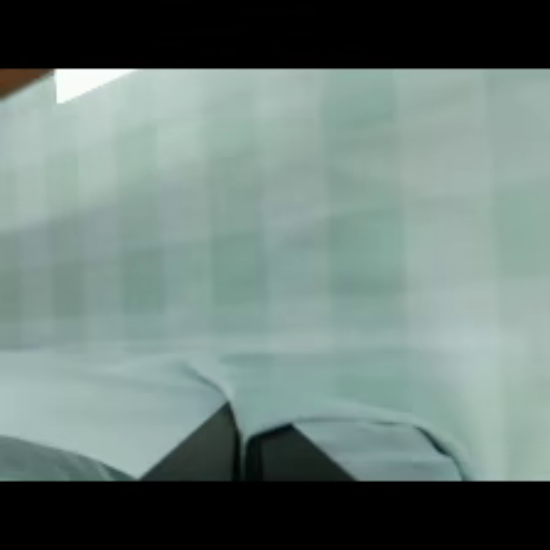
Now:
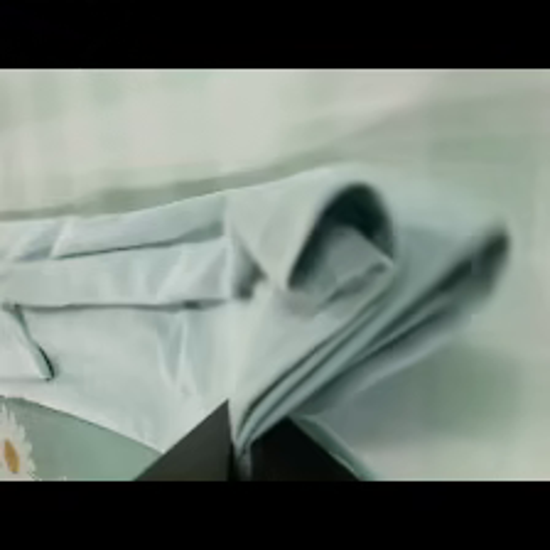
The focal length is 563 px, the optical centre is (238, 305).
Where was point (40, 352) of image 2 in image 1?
out of view
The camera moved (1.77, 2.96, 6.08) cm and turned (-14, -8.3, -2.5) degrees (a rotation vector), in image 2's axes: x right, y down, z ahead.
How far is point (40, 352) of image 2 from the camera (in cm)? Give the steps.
Match in image 1: out of view, so can't triangulate
Estimated depth ≈ 44.8 cm
